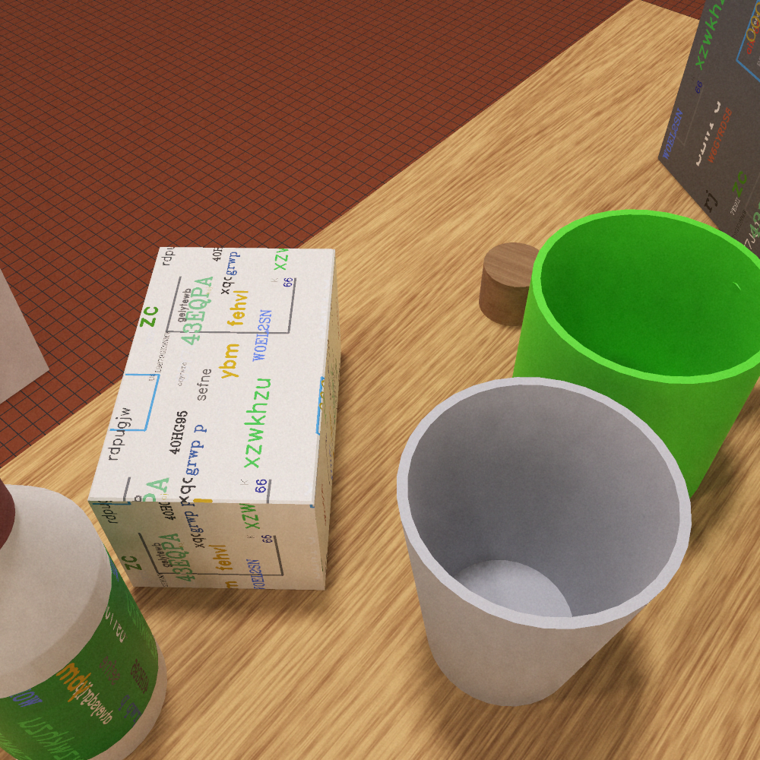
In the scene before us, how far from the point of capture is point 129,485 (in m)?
0.264

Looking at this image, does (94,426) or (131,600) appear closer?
(131,600)

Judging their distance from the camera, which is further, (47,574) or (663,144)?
(663,144)

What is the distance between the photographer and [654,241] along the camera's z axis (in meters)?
0.318

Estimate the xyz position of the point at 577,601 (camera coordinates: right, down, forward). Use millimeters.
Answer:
(70, 79, 292)

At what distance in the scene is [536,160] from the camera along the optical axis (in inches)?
18.84

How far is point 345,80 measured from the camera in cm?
201.7

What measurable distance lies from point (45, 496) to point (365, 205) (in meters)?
0.277

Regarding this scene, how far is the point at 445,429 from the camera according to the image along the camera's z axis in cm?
24.9

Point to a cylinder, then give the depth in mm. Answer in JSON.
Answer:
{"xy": [507, 282], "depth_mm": 377}

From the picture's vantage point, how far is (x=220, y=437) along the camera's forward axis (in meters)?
0.276

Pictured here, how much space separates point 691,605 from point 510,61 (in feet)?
6.526

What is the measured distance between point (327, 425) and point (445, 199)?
0.197 metres

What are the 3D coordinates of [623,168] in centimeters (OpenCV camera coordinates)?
(14.0, -12.2, 47.4)

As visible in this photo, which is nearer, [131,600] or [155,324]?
[131,600]

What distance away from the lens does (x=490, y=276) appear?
379mm

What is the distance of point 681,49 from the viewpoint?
0.557 meters

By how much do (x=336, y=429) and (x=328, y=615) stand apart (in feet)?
0.276

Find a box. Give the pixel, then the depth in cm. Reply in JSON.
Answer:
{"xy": [226, 422], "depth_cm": 27.9}
